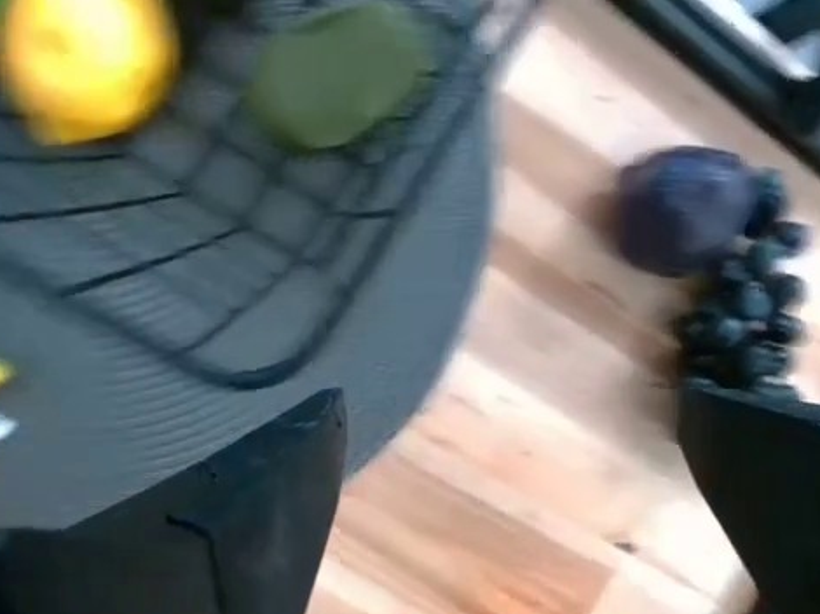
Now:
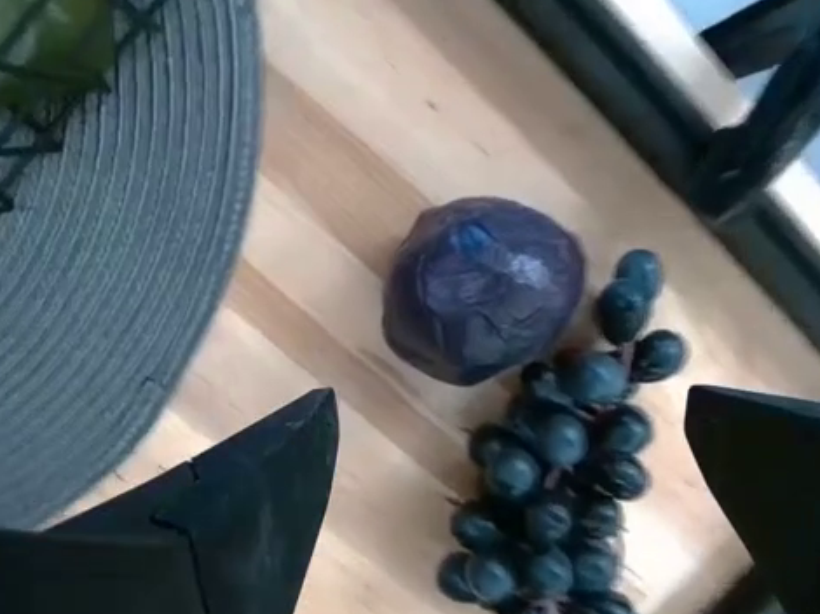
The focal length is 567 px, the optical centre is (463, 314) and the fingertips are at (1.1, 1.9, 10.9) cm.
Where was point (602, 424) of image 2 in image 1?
[777, 288]
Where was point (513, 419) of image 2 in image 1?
[701, 307]
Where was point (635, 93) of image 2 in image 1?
[735, 61]
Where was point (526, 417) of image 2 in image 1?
[718, 297]
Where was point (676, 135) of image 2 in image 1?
[770, 87]
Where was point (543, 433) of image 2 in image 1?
[737, 302]
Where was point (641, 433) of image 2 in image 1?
[801, 294]
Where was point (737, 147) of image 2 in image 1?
[816, 86]
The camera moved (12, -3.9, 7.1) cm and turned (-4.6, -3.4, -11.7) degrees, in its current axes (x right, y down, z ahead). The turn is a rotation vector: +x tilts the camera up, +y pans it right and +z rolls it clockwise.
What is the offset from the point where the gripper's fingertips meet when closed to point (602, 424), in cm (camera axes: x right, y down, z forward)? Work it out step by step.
In image 1: (777, 288)
Lens distortion: small
Without the rotation = (777, 288) rotated by (4.6, 3.4, 11.7) degrees = (827, 311)
Parallax in x = 827 - 602 = 225 px
Pixels from centre = 827 - 463 = 364 px
Depth = (focal length · move right - pixels from centre · move ahead) / parallax = (567 · 12 - 364 · 7.1) / 225 = (6804 - 2584.4) / 225 = 4219.6 / 225 = 18.8 cm
Right of the camera = (x - centre x) · depth / focal length = (602 - 463) · 18.8 / 567 = 4.6 cm
Down from the camera = (y - centre y) · depth / focal length = (424 - 314) · 18.8 / 567 = 3.6 cm
Offset = (right, down, depth) - fingertips = (4.6, 3.6, 18.8) - (1.1, 1.9, 10.9) = (3.5, 1.7, 7.9) cm
Between the fingers? no
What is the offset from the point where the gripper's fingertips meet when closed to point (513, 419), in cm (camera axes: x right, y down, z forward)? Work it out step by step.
In image 1: (701, 307)
Lens distortion: small
Without the rotation = (701, 307) rotated by (4.6, 3.4, 11.7) degrees = (743, 314)
Parallax in x = 743 - 513 = 230 px
Pixels from centre = 743 - 463 = 280 px
Depth = (focal length · move right - pixels from centre · move ahead) / parallax = (567 · 12 - 280 · 7.1) / 230 = (6804 - 1988) / 230 = 4816 / 230 = 20.9 cm
Right of the camera = (x - centre x) · depth / focal length = (513 - 463) · 20.9 / 567 = 1.8 cm
Down from the camera = (y - centre y) · depth / focal length = (419 - 314) · 20.9 / 567 = 3.9 cm
Offset = (right, down, depth) - fingertips = (1.8, 3.9, 20.9) - (1.1, 1.9, 10.9) = (0.7, 2.0, 10.0) cm
Between the fingers? no
